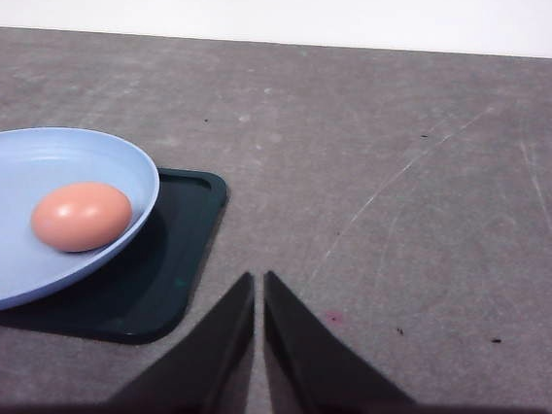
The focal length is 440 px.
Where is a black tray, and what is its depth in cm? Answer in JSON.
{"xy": [133, 301], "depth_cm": 25.7}
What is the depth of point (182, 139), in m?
0.432
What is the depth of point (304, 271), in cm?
28.7
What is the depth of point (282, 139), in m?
0.437
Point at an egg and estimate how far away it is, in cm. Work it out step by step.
Location: (81, 217)
Edges: (81, 183), (81, 251)
Size in the image = 251 − 183 = 68 px
Actual size ≈ 4.3 cm
Depth = focal length × actual size ÷ size in the image = 440 × 4.3 ÷ 68 = 27.8 cm
